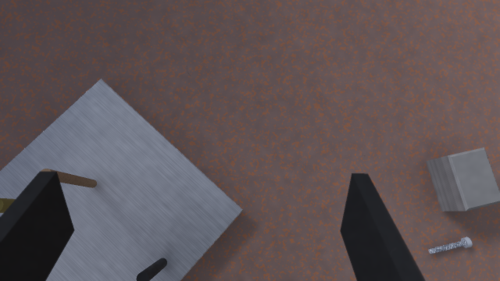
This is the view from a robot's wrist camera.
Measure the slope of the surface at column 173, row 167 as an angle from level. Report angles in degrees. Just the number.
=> 0
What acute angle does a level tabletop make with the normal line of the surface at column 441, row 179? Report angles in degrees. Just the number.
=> 0
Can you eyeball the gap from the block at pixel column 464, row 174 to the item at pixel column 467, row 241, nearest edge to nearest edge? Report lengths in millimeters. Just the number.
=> 17
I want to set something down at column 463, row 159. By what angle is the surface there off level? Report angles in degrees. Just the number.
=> 0
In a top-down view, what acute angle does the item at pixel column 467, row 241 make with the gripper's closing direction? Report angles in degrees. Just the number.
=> 12
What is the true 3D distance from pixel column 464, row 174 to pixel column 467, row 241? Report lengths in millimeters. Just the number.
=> 42
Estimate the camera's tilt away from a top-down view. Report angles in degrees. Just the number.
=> 12
